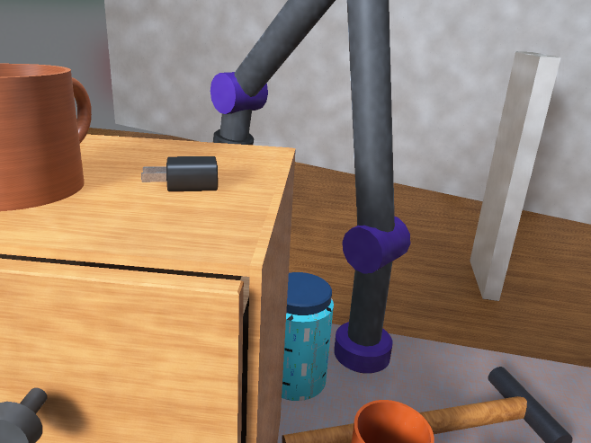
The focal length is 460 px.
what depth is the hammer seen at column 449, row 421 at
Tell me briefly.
Looks like 54.4 cm.

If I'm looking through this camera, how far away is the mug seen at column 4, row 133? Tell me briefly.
Looks like 24.6 cm.

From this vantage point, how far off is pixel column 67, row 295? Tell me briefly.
Its depth is about 22.0 cm.

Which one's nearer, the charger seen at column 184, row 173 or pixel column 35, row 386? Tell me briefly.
It looks like pixel column 35, row 386 is nearer.

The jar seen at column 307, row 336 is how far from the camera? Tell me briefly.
The jar seen at column 307, row 336 sits about 53.9 cm away.

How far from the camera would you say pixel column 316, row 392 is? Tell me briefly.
Maybe 58.3 cm.

